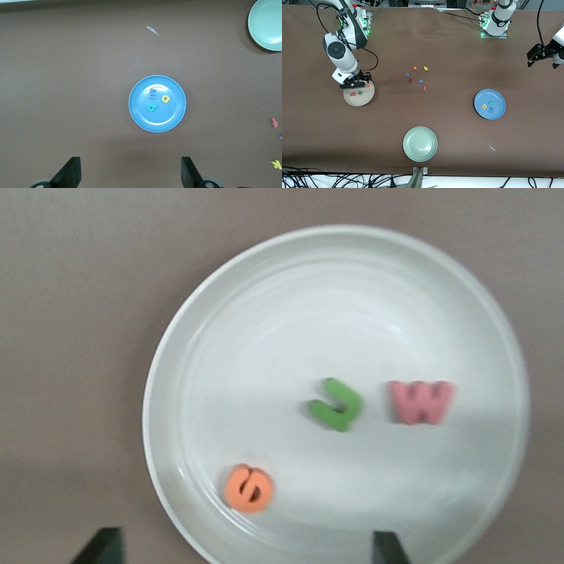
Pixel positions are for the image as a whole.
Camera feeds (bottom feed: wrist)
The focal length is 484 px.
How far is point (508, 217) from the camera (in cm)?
26.4
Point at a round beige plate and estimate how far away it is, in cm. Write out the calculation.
Pixel: (468, 320)
Endpoints: (151, 478), (520, 350)
Apparent size = √((520 - 151)² + (478 - 350)²) = 391 px
Actual size ≈ 20.2 cm
Distance from the camera = focal length · actual size / apparent size = 484 · 20.2 / 391 = 25.0 cm
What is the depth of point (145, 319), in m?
0.257
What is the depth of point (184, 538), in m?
0.278
